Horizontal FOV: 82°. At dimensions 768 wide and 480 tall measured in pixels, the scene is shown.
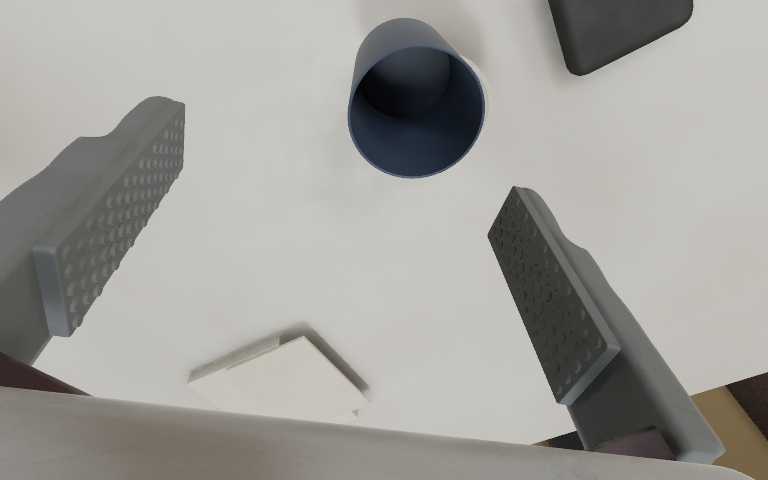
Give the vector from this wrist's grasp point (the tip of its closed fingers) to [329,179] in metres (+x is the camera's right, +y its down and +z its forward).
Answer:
(-0.061, -0.058, 0.429)

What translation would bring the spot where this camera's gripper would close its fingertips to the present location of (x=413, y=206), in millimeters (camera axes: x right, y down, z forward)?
(50, -25, 461)

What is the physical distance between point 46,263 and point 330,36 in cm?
45.5

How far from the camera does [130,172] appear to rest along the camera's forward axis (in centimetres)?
9.6

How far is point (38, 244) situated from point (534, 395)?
952 millimetres

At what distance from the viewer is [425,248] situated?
0.651m

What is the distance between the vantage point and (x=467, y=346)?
0.790m

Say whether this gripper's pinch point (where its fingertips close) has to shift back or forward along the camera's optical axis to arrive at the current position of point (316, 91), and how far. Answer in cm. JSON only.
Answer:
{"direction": "forward", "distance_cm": 36.0}

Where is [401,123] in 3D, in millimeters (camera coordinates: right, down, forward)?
(17, -112, 425)

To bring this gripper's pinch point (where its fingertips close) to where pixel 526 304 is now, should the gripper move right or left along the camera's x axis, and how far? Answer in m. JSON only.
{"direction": "right", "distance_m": 0.051}

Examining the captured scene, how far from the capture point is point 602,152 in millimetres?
571

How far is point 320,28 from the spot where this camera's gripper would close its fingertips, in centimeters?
38.3

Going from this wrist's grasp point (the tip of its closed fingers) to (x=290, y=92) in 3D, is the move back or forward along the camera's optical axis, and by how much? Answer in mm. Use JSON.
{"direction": "forward", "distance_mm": 359}

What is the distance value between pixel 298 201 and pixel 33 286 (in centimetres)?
52.4

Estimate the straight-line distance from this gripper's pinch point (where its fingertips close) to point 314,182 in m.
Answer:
0.441

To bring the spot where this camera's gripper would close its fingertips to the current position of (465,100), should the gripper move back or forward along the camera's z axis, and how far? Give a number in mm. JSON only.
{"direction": "forward", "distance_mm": 218}

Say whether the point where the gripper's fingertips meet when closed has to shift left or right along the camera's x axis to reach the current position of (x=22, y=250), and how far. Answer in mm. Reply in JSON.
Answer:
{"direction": "left", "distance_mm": 46}

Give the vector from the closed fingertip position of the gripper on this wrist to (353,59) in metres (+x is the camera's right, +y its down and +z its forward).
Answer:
(-0.024, -0.178, 0.341)

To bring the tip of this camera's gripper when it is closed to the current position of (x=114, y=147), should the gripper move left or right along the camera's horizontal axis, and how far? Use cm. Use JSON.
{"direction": "left", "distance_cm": 5.0}

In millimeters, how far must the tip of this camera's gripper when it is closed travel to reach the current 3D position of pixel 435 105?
306
